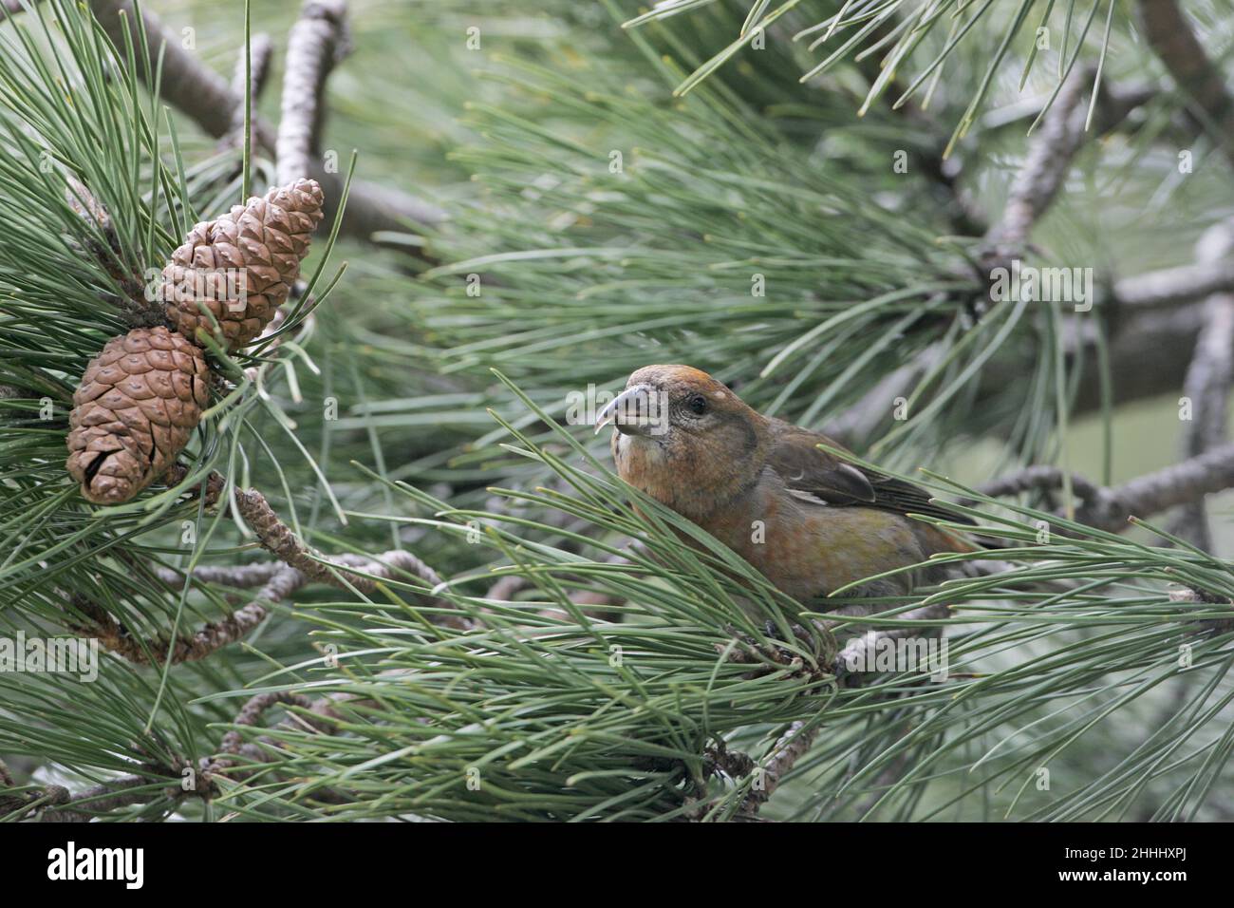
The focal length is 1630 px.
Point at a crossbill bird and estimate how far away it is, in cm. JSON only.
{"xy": [770, 488], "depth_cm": 63.8}
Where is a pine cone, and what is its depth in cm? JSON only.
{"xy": [135, 411], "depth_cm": 48.7}
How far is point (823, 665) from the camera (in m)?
0.55
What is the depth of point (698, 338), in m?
0.69
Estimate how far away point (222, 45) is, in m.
0.90
